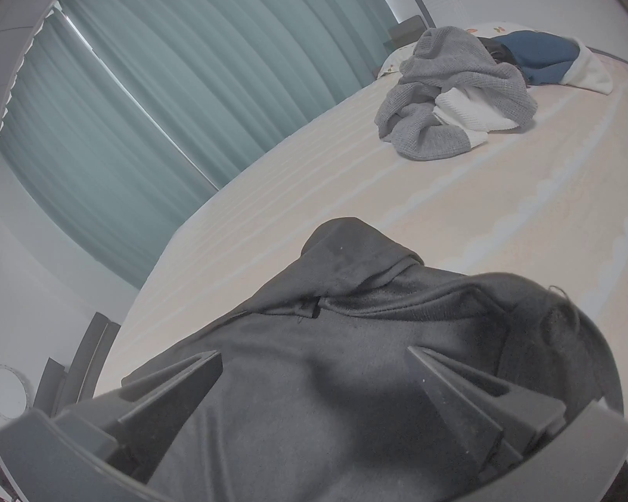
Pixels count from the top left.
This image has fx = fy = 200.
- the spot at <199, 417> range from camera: 13.6 centimeters
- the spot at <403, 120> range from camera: 24.4 centimeters
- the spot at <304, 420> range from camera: 10.1 centimeters
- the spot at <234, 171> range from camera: 129.6 centimeters
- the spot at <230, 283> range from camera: 26.6 centimeters
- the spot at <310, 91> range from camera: 106.8 centimeters
